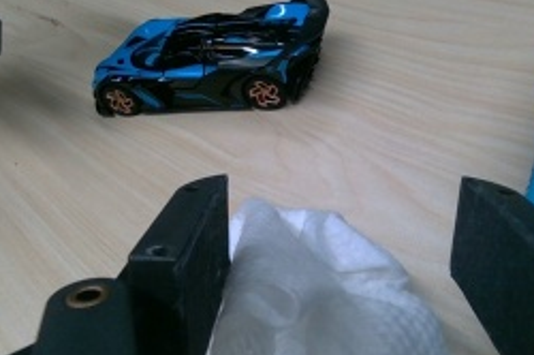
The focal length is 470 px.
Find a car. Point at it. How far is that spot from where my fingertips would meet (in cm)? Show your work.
Where the fingertips would meet: pixel (333, 202), depth ~ 11.2 cm
Car: pixel (216, 60), depth ~ 24.5 cm
Forward = object depth - fingertip depth = 24.5 - 11.2 = 13.3 cm
Right of the fingertips ~ -5.1 cm
Down from the fingertips ~ -6.7 cm
Total distance = sqrt(forward**2 + right**2 + down**2) = sqrt(13.3**2 + (-5.1)**2 + (-6.7)**2) = 15.7 cm
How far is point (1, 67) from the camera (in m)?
0.357
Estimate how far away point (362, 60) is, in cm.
26.2
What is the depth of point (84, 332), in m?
0.056
